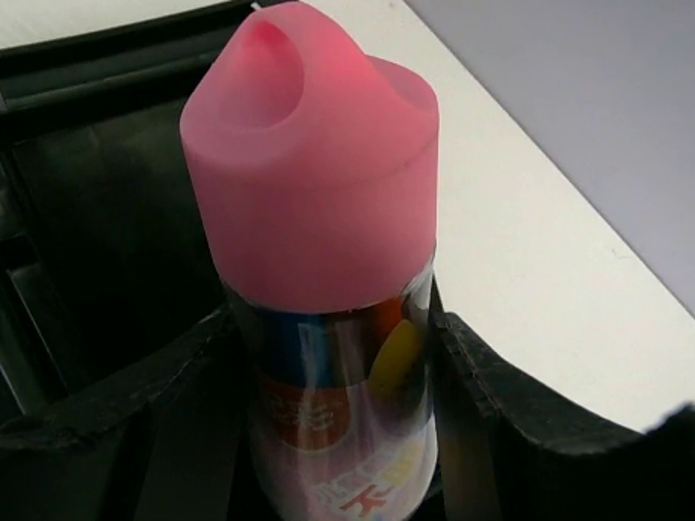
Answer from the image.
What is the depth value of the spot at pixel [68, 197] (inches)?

7.7 inches.

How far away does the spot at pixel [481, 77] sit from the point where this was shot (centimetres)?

29.8 centimetres.

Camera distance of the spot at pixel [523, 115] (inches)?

12.0 inches.

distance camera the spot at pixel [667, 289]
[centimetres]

39.1 centimetres.

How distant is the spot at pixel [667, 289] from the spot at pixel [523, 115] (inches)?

7.0 inches.

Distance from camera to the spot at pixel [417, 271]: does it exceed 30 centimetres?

No.

